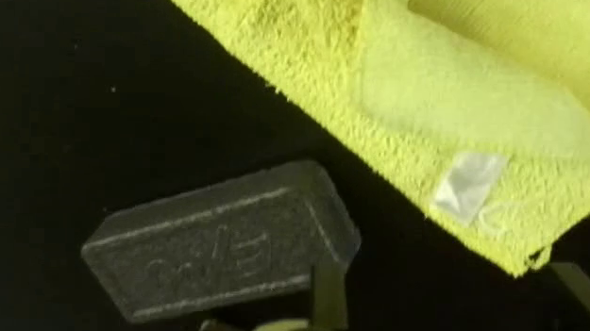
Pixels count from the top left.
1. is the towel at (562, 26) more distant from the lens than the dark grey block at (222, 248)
no
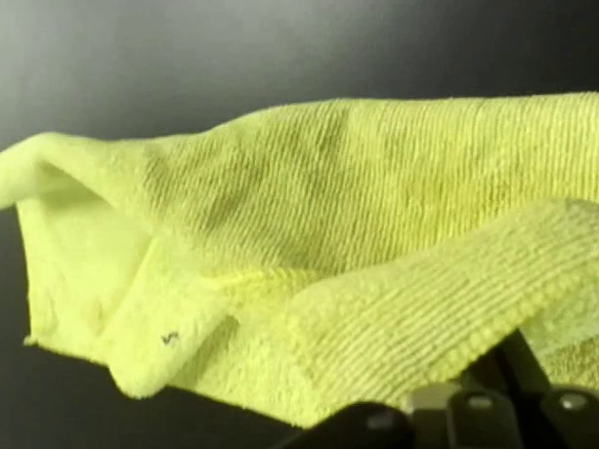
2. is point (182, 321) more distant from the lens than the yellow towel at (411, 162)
yes
